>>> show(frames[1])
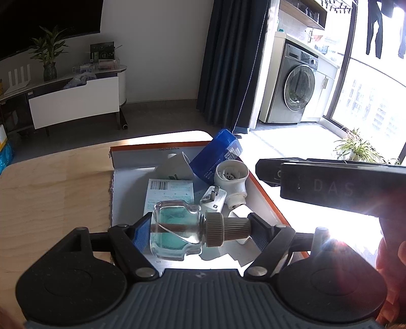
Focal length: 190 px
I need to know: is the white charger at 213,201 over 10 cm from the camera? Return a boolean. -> True
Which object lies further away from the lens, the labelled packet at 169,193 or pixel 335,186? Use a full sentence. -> Of the labelled packet at 169,193 and pixel 335,186, the one sitting further away is the labelled packet at 169,193.
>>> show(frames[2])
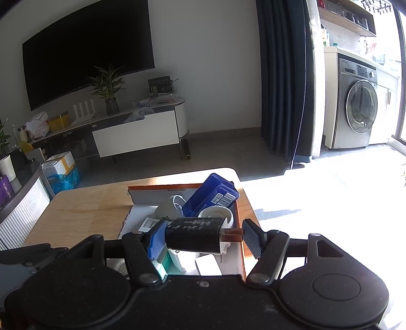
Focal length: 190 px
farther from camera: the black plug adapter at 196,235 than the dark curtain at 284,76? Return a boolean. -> False
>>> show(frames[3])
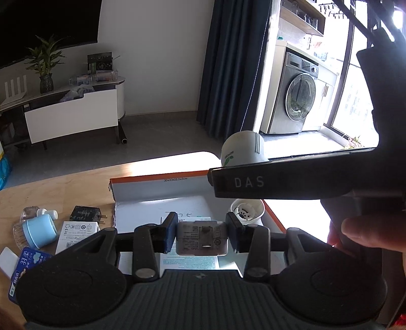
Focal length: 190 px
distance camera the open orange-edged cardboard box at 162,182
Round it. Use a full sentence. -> The image puts the open orange-edged cardboard box at 162,182 at a depth of 31 cm.
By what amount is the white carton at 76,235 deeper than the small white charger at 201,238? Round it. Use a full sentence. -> In this image, the white carton at 76,235 is behind the small white charger at 201,238 by roughly 8 cm.
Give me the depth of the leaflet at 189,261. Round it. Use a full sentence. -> The range from the camera to the leaflet at 189,261 is 20 cm.
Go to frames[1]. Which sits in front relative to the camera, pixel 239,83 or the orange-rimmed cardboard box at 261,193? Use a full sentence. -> Out of pixel 239,83 and the orange-rimmed cardboard box at 261,193, closest to the camera is the orange-rimmed cardboard box at 261,193.
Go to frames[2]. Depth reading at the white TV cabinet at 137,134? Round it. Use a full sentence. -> The range from the camera to the white TV cabinet at 137,134 is 116 cm.
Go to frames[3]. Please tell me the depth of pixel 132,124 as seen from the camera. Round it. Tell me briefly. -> From the lens, pixel 132,124 is about 150 cm away.
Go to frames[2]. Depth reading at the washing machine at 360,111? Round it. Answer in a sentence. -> The distance between the camera and the washing machine at 360,111 comes out to 117 cm.
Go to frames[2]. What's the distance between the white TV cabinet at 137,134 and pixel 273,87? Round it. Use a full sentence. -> Going straight from the white TV cabinet at 137,134 to pixel 273,87 covers 98 cm.
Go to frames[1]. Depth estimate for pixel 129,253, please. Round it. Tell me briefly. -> From the lens, pixel 129,253 is about 7 cm away.
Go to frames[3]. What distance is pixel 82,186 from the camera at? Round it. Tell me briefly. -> The z-distance from the camera to pixel 82,186 is 32 cm.
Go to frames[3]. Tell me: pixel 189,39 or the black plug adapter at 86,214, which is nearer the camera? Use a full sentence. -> Between the black plug adapter at 86,214 and pixel 189,39, the nearer to the camera turns out to be the black plug adapter at 86,214.
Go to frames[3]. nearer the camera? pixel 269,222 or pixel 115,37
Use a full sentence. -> For pixel 269,222 versus pixel 115,37, closer to the camera is pixel 269,222.
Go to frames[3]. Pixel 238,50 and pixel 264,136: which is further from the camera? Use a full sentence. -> Comparing pixel 238,50 with pixel 264,136, the object at greater depth is pixel 264,136.
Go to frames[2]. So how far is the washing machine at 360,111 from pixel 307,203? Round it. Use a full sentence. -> Measured in 3D, the distance from the washing machine at 360,111 to pixel 307,203 is 114 cm.
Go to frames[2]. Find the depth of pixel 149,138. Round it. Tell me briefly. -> The range from the camera to pixel 149,138 is 119 cm.
